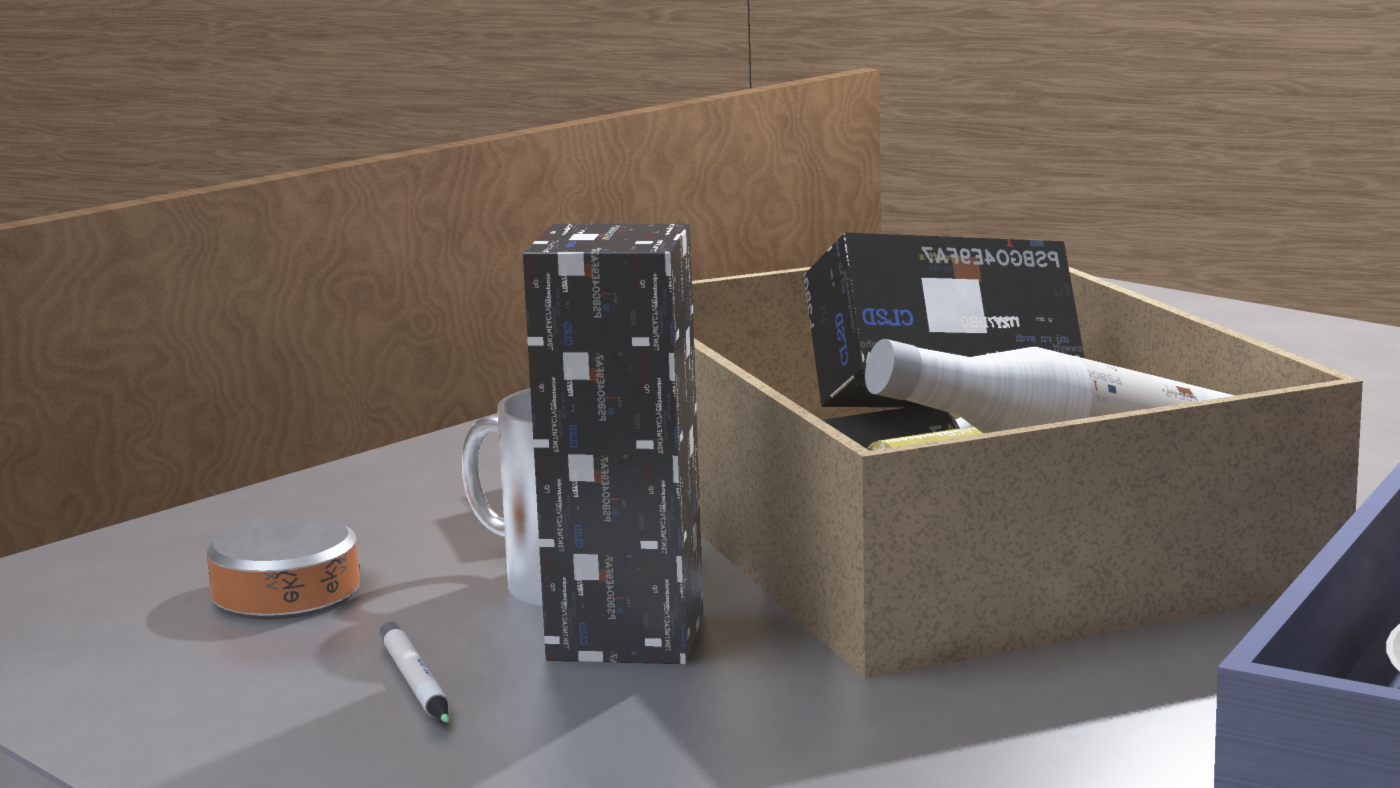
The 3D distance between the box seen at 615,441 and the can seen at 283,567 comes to 226mm.
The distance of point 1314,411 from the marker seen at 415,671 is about 501mm.
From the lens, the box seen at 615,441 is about 1120mm away.
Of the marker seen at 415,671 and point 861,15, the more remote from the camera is point 861,15.
